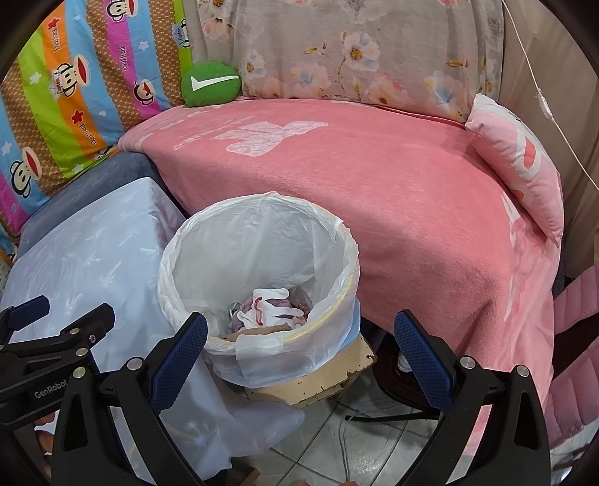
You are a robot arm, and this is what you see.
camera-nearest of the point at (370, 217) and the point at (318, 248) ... The point at (370, 217).
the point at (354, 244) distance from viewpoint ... 26.9cm.
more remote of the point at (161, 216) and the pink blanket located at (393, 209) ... The point at (161, 216).
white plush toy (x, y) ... Not in this picture.
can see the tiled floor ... Yes.
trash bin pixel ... (258, 239)
